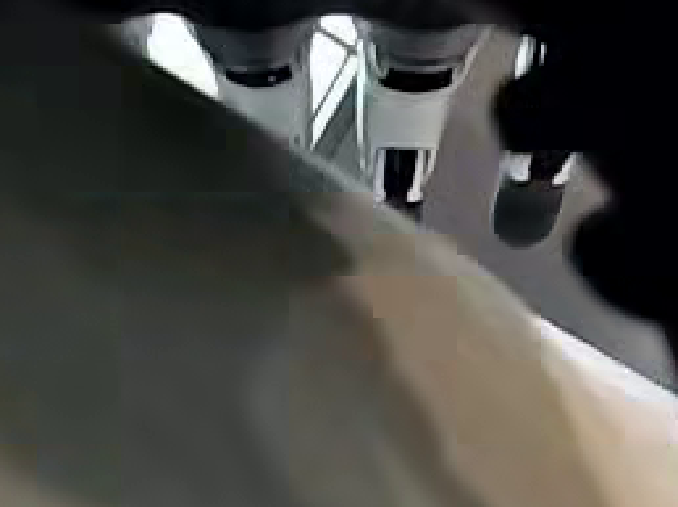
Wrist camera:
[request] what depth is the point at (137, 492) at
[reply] 2.4 in
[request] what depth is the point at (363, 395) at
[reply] 3.3 in
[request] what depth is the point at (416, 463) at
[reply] 3.2 in
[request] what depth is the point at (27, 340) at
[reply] 2.5 in
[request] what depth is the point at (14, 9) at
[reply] 3.3 in
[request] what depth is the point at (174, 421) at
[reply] 2.6 in
